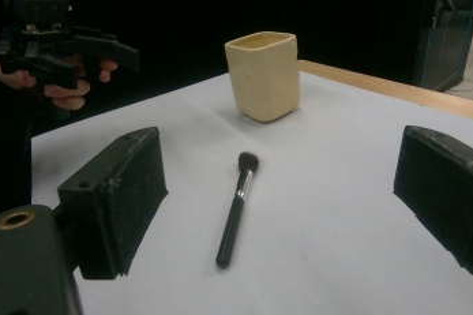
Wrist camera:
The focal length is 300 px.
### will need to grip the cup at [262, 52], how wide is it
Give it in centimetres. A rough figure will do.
10

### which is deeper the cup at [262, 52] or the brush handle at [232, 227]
cup

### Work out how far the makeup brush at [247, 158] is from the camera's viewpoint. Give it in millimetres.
342

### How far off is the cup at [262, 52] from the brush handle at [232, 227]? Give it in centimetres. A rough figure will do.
23

